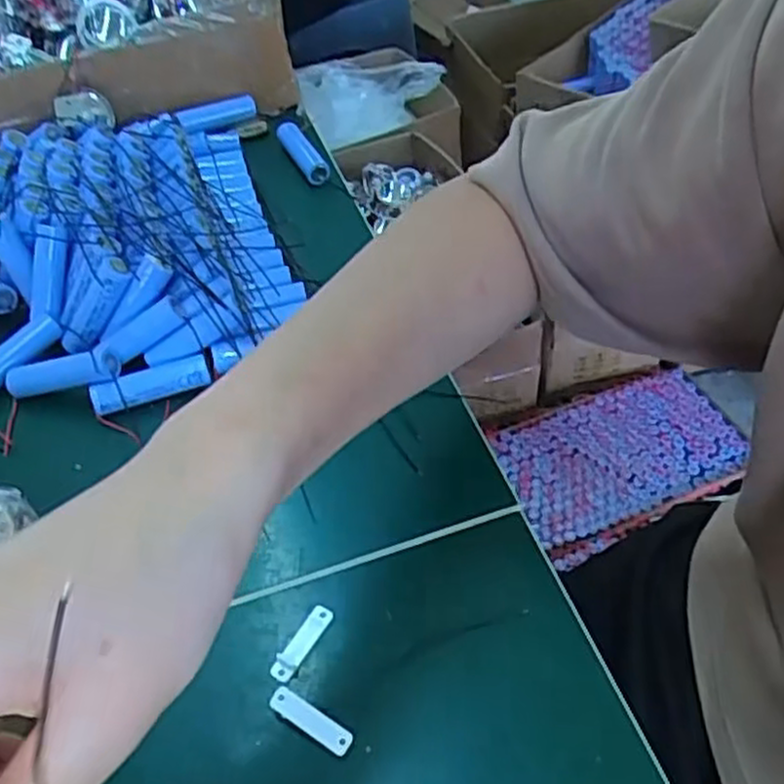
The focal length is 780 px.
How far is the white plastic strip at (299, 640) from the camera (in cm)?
34.3
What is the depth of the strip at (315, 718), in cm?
32.0
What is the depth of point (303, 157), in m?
0.584
